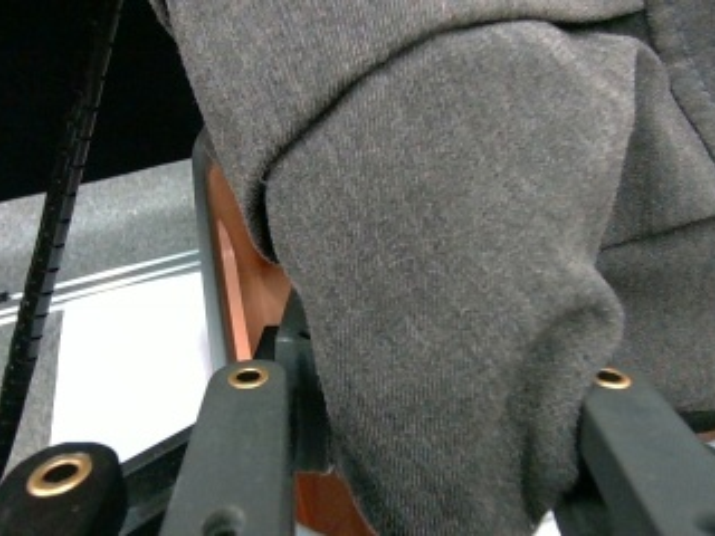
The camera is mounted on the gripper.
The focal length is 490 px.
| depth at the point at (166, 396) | 0.22 m |
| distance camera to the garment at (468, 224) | 0.06 m |
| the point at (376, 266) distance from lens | 0.07 m |
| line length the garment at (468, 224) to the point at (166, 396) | 0.20 m |
